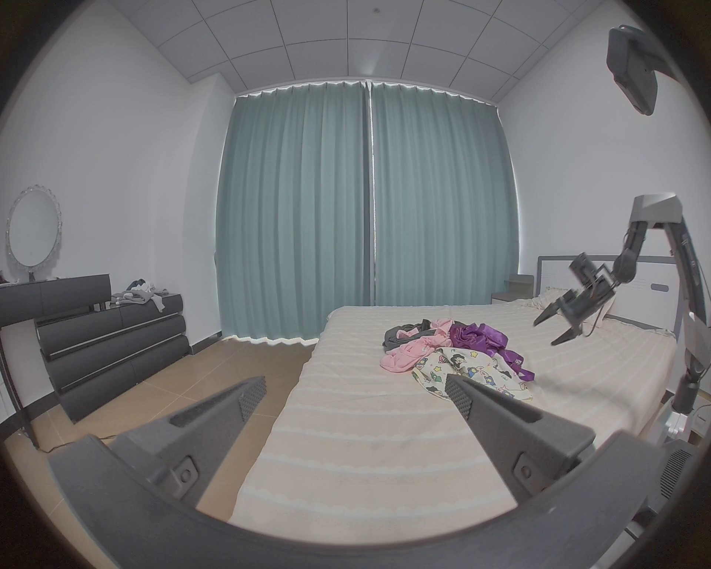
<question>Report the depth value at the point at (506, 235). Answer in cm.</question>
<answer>173.2 centimeters.</answer>
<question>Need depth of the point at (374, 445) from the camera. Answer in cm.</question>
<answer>28.7 centimeters.</answer>
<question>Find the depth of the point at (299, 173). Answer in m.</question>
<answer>1.633 meters.</answer>
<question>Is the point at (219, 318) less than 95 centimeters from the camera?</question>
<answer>No.</answer>
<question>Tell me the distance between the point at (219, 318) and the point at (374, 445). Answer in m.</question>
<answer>2.067 meters.</answer>
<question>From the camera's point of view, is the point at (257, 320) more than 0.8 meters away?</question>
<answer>Yes.</answer>
